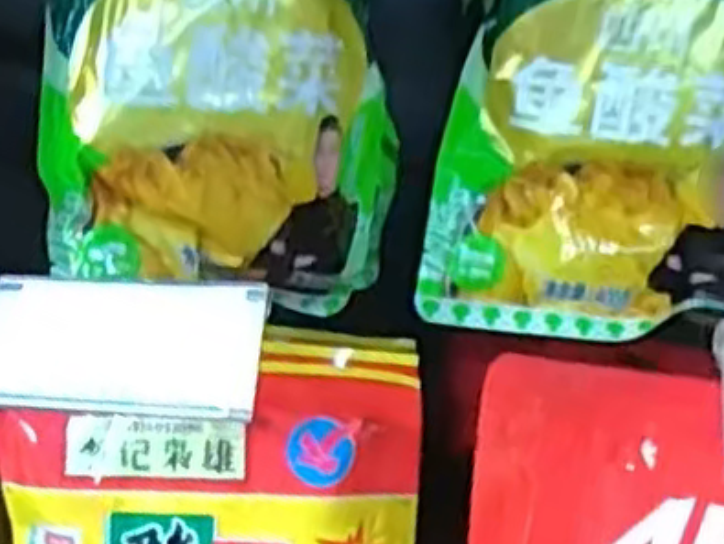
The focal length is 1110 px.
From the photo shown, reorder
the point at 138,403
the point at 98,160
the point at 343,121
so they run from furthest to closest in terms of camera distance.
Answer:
the point at 343,121
the point at 98,160
the point at 138,403

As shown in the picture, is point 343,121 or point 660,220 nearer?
point 343,121

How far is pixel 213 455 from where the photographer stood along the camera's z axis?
0.410 metres

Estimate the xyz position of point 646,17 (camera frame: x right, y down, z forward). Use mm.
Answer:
(114, -104, 468)

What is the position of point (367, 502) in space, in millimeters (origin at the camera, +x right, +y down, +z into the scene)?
(1, 84, 410)

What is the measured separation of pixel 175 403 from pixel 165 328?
0.077 ft

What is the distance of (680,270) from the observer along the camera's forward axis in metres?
0.498

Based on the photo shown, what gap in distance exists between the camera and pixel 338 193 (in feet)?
1.485

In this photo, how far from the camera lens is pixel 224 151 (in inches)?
16.28

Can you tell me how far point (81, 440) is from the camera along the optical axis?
409 mm

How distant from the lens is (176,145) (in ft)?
1.342

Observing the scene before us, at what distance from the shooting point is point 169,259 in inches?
16.38

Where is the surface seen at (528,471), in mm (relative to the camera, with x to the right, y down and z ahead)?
(55, 67, 384)

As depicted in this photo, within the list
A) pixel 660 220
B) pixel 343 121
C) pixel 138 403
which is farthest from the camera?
pixel 660 220

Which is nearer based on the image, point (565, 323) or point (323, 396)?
point (323, 396)

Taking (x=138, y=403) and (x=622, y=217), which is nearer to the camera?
(x=138, y=403)

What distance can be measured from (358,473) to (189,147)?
0.136 m

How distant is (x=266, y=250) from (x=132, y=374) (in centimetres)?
14.7

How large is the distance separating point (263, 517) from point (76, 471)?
7.3cm

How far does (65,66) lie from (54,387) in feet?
0.527

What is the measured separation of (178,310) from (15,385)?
0.049 metres

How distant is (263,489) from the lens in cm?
40.9

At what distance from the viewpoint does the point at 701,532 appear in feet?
1.274
